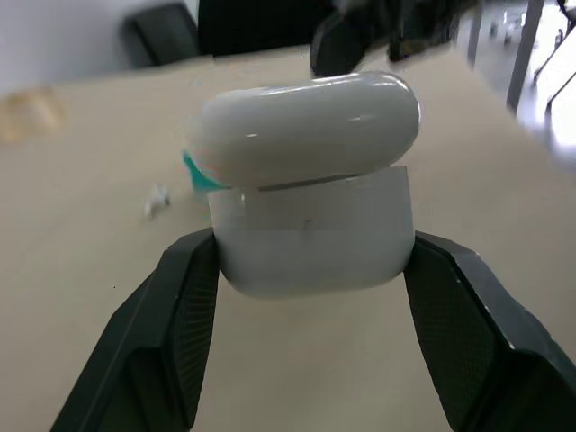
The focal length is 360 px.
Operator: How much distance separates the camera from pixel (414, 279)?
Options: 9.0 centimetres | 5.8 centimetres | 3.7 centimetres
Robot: 9.0 centimetres
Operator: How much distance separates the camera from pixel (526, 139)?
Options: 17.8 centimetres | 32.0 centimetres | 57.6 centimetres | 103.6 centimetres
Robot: 32.0 centimetres
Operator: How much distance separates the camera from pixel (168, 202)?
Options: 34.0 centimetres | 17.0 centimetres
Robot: 34.0 centimetres
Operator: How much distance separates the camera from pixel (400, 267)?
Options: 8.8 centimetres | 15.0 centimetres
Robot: 8.8 centimetres
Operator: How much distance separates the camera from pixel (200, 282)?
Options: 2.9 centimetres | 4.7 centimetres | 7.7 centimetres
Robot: 7.7 centimetres
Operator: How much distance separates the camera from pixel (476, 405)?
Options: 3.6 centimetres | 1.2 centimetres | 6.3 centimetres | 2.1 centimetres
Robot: 6.3 centimetres
